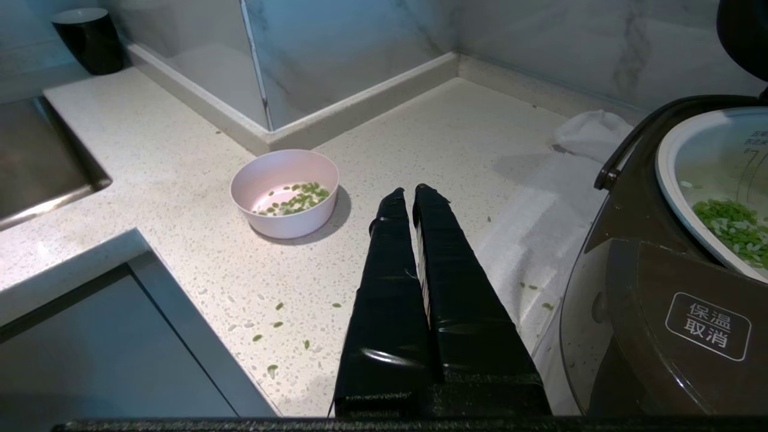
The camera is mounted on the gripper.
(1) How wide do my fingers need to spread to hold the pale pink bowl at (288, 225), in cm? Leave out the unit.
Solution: 11.6
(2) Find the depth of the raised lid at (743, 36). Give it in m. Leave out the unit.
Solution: 0.264
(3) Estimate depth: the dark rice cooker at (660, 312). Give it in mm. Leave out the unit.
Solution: 132
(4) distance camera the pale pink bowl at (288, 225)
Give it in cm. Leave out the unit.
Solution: 39.2
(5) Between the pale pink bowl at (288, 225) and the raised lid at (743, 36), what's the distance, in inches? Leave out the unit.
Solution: 15.5
